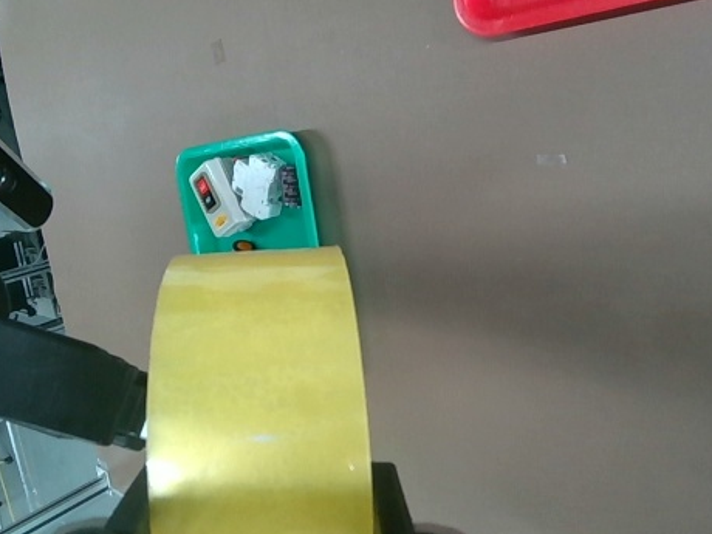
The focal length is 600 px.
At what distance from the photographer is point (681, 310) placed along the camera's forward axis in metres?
0.55

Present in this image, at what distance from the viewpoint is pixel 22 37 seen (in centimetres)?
114.3

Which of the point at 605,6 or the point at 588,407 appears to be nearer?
the point at 605,6

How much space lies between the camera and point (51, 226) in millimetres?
1270

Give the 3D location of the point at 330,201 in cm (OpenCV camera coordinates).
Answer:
(-3.4, -8.2, 76.4)

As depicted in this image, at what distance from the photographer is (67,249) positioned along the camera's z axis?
4.124 ft

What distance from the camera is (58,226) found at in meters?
1.25

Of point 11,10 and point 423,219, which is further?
point 11,10

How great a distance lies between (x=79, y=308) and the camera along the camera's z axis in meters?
1.29

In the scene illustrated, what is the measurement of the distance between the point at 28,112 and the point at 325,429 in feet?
4.33

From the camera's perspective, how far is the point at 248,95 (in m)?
0.80

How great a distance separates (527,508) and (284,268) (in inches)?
25.43

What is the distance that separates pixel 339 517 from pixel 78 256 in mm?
1251

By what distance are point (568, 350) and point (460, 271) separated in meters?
0.14

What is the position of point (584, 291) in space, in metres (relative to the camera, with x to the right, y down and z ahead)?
(0.221, 0.024, 0.596)

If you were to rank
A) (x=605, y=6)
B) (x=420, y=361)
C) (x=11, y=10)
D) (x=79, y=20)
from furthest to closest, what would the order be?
(x=11, y=10)
(x=79, y=20)
(x=420, y=361)
(x=605, y=6)

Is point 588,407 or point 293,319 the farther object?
point 588,407

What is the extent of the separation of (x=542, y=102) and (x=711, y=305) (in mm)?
232

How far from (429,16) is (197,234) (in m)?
0.47

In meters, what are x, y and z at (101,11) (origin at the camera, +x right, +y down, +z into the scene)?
(-0.420, -0.421, 0.959)

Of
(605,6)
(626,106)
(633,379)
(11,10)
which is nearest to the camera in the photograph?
(605,6)

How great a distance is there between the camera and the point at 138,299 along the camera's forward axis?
3.679 feet

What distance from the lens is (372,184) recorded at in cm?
71.9
